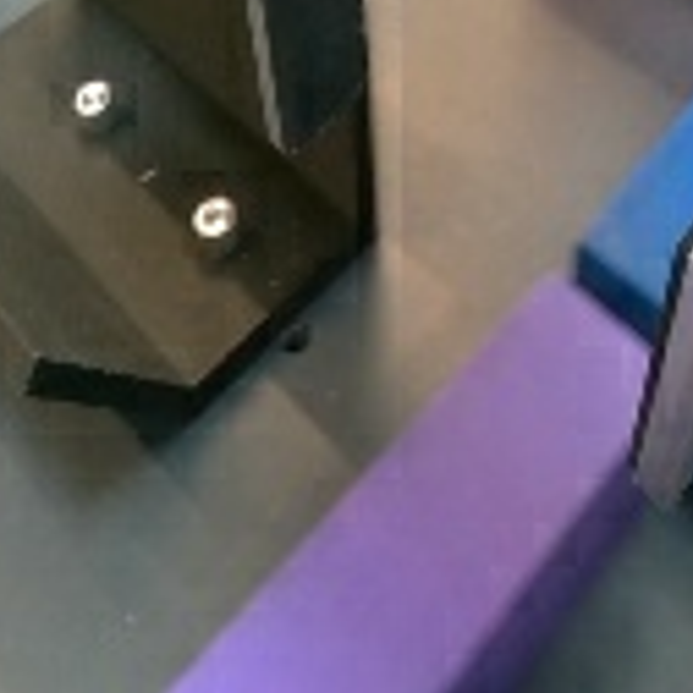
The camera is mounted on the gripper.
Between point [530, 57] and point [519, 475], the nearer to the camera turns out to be point [519, 475].
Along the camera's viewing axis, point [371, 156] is 201mm out.
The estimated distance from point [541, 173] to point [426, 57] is 48mm.
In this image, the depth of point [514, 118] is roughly 234mm.
